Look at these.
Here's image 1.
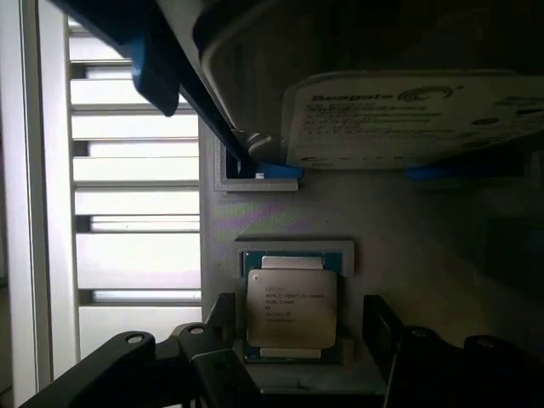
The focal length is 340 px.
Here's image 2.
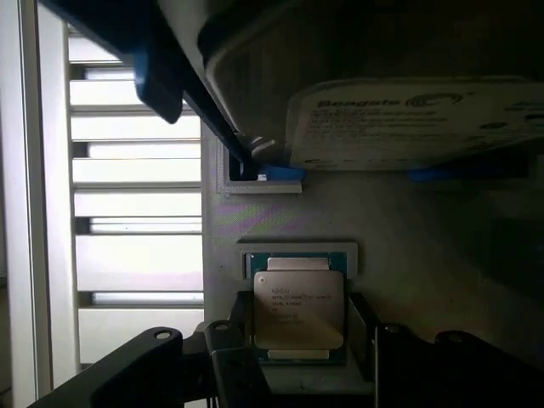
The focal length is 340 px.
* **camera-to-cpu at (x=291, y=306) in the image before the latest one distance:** 15.8 cm
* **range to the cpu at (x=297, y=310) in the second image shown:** 14.7 cm
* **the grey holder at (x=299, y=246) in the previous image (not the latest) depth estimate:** 16.0 cm
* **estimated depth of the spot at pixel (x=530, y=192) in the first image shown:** 16.4 cm
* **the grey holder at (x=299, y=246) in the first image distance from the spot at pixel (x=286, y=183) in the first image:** 3.6 cm
